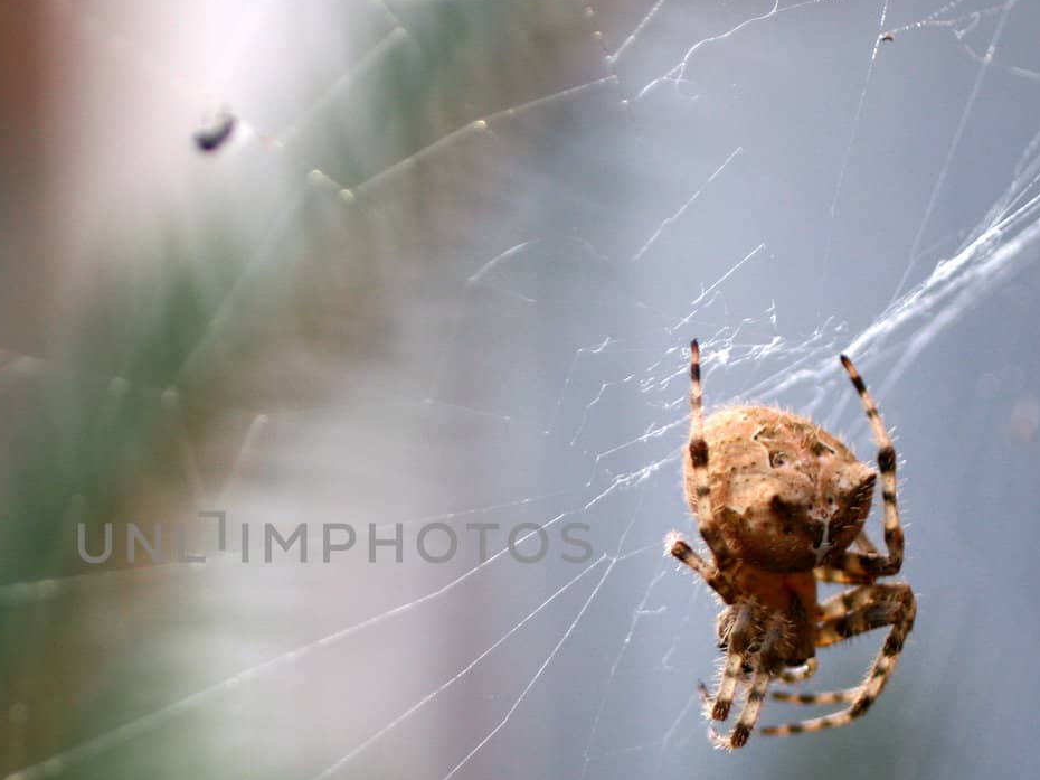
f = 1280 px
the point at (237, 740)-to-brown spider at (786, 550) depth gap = 2.9 cm
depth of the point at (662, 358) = 9.1 cm
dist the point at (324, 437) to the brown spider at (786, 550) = 3.7 cm
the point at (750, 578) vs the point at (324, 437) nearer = the point at (324, 437)
